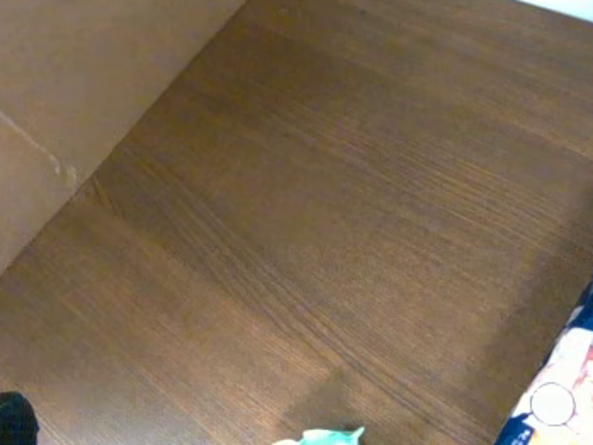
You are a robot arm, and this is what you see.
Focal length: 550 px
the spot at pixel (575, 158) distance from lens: 0.470 m
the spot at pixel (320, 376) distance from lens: 0.452 m
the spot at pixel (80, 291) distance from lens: 0.565 m
